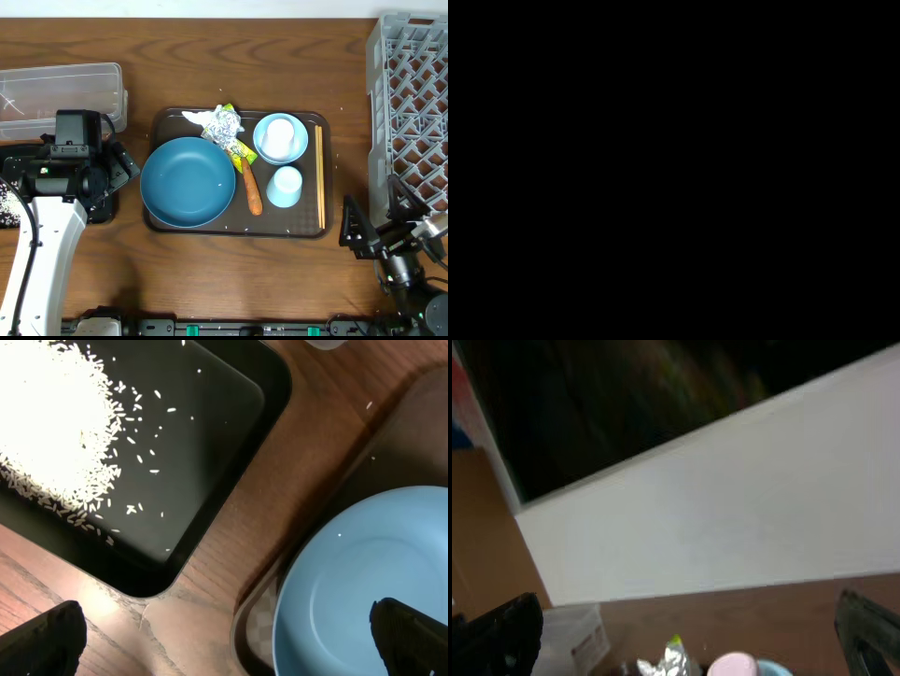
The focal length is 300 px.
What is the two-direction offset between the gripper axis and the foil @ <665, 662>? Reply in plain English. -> The alignment correction needed for the foil @ <665, 662> in the tool frame is 25 mm to the left and 311 mm down.
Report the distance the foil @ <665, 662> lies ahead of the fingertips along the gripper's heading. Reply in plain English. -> The foil @ <665, 662> lies ahead of the gripper tips, along the gripper axis, by 228 mm.
